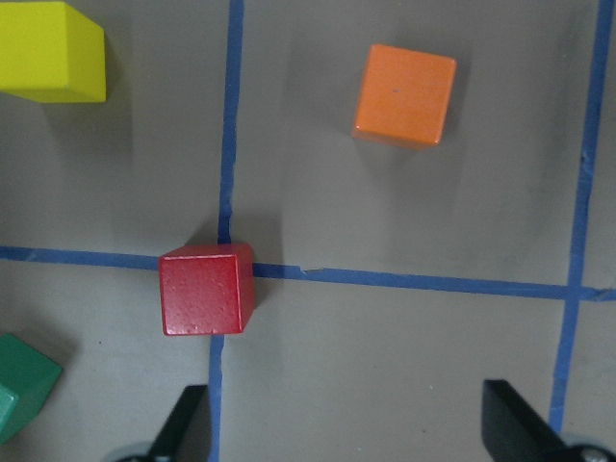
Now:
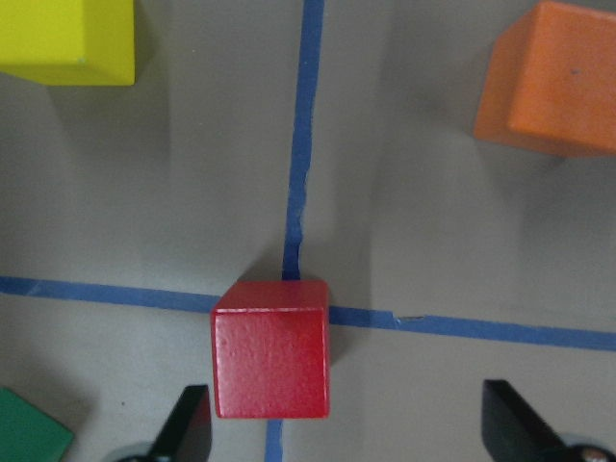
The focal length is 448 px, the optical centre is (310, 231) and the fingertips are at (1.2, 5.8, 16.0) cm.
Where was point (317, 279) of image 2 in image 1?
[243, 242]
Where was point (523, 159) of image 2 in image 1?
[388, 152]
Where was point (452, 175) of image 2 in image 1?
[339, 165]
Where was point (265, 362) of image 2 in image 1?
[197, 294]
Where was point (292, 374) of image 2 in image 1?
[216, 302]
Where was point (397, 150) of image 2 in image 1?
[298, 147]
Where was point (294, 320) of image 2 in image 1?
[215, 263]
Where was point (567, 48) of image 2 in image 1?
[389, 75]
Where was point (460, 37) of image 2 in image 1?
[339, 65]
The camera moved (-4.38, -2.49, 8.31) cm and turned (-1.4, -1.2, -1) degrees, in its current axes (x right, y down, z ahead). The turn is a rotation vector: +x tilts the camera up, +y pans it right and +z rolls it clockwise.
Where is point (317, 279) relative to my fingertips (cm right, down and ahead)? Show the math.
Match in image 1: (243, 242)
Lens distortion: small
Without the rotation = (243, 242) rotated by (1.4, 1.2, 1) degrees = (252, 230)
Disparity in x = 252 − 317 = -65 px
Pixels from centre = 252 − 310 = -58 px
Depth = (focal length × move right − pixels from centre × move ahead) / disparity = (448 × (-4.38) − (-58) × 8.31) / (-65) = (-1962.24 − (-481.98)) / (-65) = -1480.26 / (-65) = 22.8 cm
Right of the camera = (x − centre x) × depth / focal length = (317 − 310) × 22.8 / 448 = 0.4 cm
Down from the camera = (y − centre y) × depth / focal length = (279 − 231) × 22.8 / 448 = 2.4 cm
From the fingertips = (right, down, depth) − fingertips = (0.4, 2.4, 22.8) − (1.2, 5.8, 16.0) = (-0.8, -3.4, 6.8) cm
Is that point where the fingertips would close? no
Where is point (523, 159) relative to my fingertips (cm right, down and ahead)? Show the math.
Match in image 1: (388, 152)
Lens distortion: small
Without the rotation = (388, 152) rotated by (1.4, 1.2, 1) degrees = (400, 142)
Disparity in x = 400 − 523 = -123 px
Pixels from centre = 400 − 310 = 90 px
Depth = (focal length × move right − pixels from centre × move ahead) / disparity = (448 × (-4.38) − 90 × 8.31) / (-123) = (-1962.24 − 747.9) / (-123) = -2710.14 / (-123) = 22.0 cm
Right of the camera = (x − centre x) × depth / focal length = (523 − 310) × 22.0 / 448 = 10.5 cm
Down from the camera = (y − centre y) × depth / focal length = (159 − 231) × 22.0 / 448 = -3.5 cm
From the fingertips = (right, down, depth) − fingertips = (10.5, -3.5, 22.0) − (1.2, 5.8, 16.0) = (9.3, -9.3, 6.0) cm
Is that point where the fingertips would close? no
